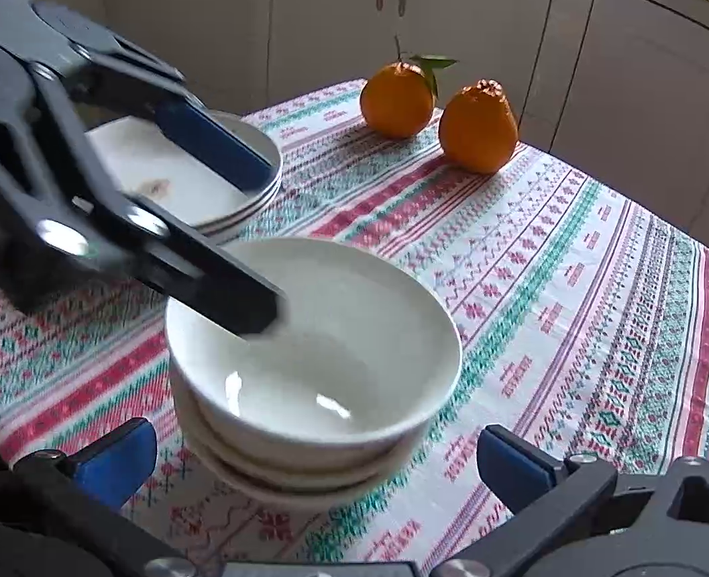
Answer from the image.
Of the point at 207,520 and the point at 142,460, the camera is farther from the point at 207,520.
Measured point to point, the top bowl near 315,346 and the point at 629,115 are 1.008 m apart.
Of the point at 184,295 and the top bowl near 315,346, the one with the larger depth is the top bowl near 315,346.
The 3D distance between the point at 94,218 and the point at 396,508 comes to 0.191 m.
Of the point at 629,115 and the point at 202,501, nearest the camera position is the point at 202,501.
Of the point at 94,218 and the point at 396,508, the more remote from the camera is the point at 396,508.
